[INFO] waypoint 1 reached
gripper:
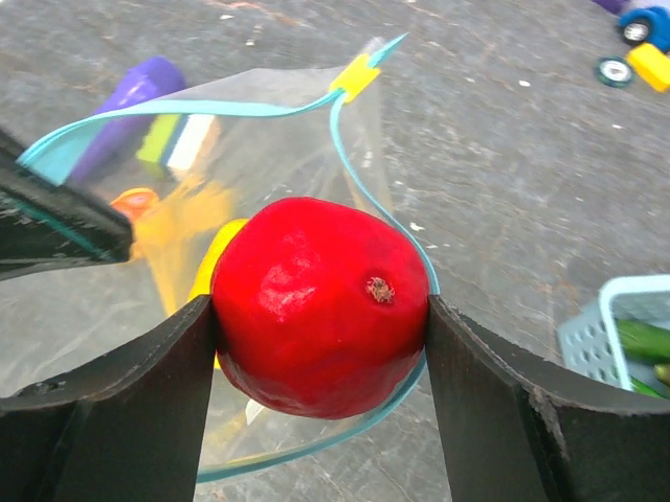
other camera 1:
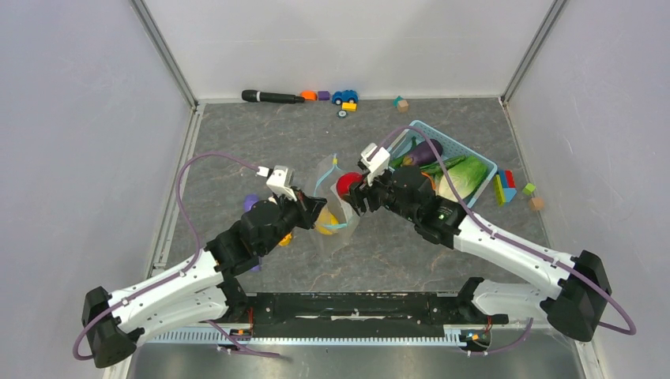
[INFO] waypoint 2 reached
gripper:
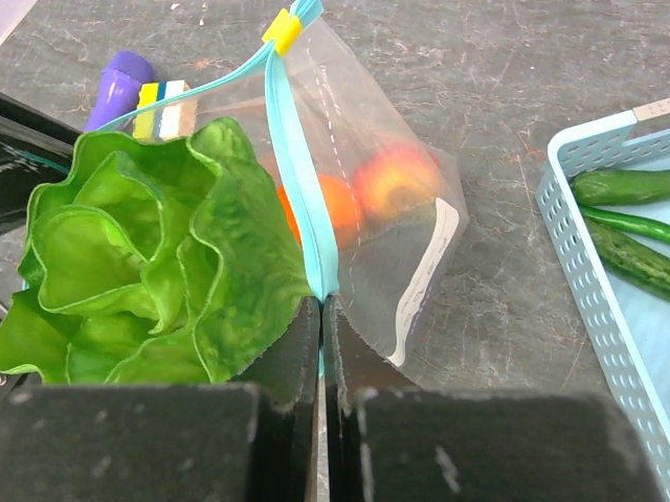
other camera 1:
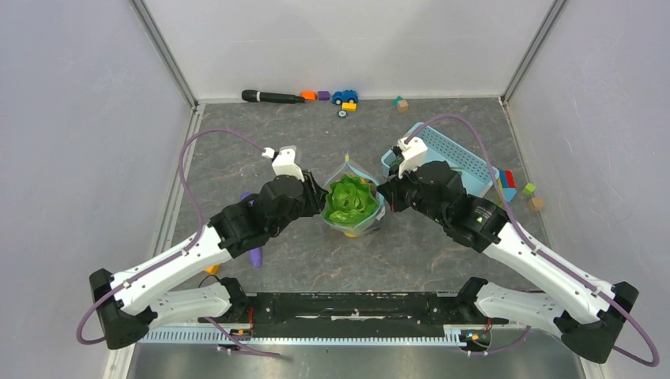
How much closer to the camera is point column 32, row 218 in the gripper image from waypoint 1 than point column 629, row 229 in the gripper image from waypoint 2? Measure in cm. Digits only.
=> 22.7
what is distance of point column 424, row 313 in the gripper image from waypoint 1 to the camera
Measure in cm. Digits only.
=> 13.7
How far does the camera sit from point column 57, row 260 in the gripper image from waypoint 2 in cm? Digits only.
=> 16.4
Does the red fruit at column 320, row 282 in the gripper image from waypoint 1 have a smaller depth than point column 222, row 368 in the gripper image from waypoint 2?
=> yes
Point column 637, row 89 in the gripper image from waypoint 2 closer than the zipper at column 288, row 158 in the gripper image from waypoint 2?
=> no
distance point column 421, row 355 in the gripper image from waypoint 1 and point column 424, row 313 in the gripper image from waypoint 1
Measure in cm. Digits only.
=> 1.7
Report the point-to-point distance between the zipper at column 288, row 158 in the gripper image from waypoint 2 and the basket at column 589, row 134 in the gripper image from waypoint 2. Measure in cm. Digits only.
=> 25.5
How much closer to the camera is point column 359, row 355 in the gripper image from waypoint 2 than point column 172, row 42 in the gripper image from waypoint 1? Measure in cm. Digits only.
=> 38.4
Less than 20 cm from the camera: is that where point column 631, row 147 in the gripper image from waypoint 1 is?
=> no
